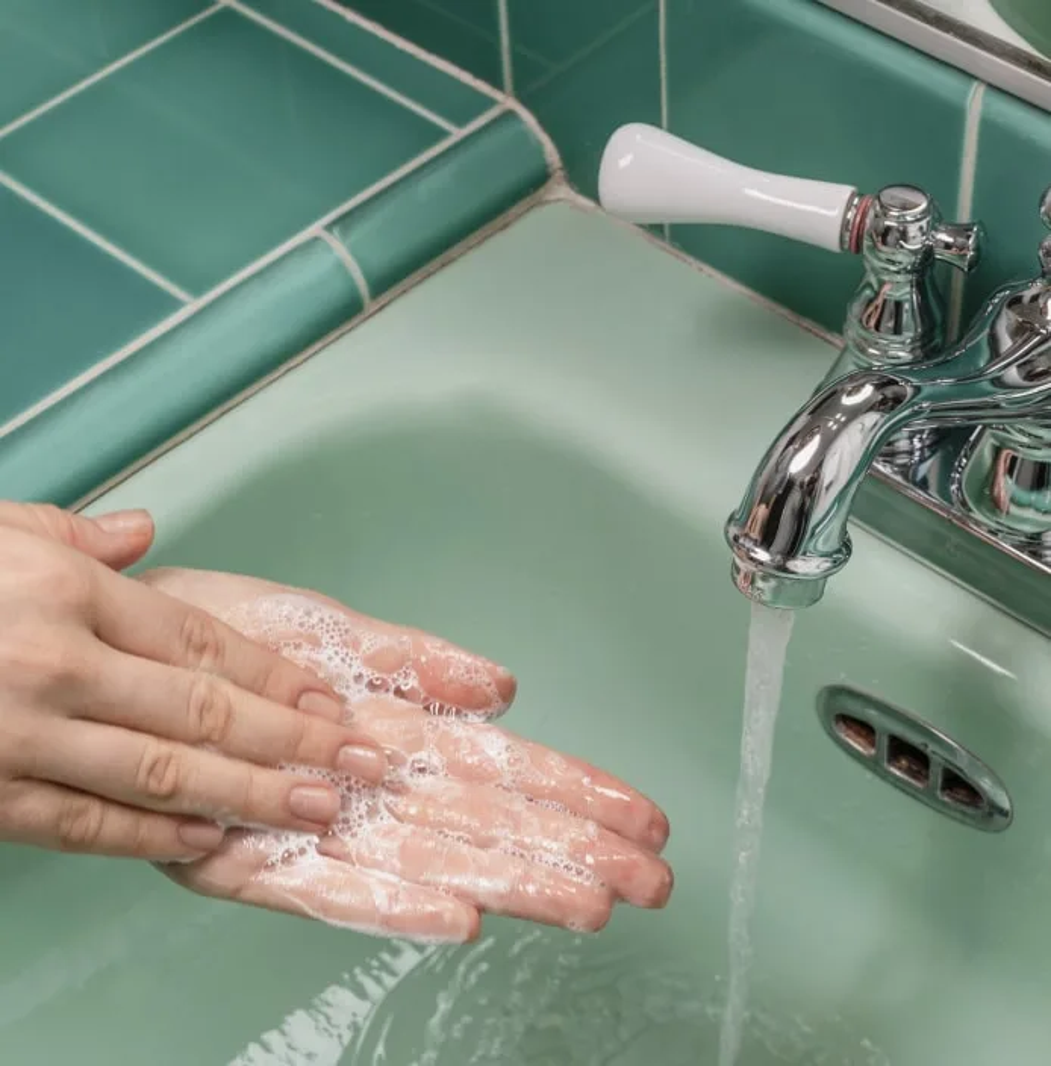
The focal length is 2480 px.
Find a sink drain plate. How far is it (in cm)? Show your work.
Position in the image: (915, 757)
Opposite edges: (818, 695), (1010, 819)
Size in pixels = √((1010 - 818)² + (819 - 695)²) = 229 px
Actual size ≈ 6.0 cm
Depth = focal length · actual size / size in pixels = 2480 · 6.0 / 229 = 65.0 cm
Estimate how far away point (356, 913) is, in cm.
57.8
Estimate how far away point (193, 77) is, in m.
0.747
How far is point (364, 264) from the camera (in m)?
0.686
